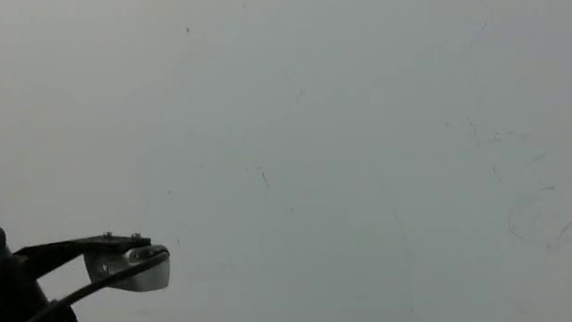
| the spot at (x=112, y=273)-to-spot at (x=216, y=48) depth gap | 16.8 cm |
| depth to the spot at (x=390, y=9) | 61.4 cm |
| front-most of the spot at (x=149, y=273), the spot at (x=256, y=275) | The spot at (x=149, y=273) |
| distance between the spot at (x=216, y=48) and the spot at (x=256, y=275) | 20.2 cm |
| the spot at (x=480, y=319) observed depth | 63.8 cm |
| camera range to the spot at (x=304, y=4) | 65.2 cm |
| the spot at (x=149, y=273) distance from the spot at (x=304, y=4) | 24.3 cm |
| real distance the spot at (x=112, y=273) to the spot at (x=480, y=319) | 28.5 cm |
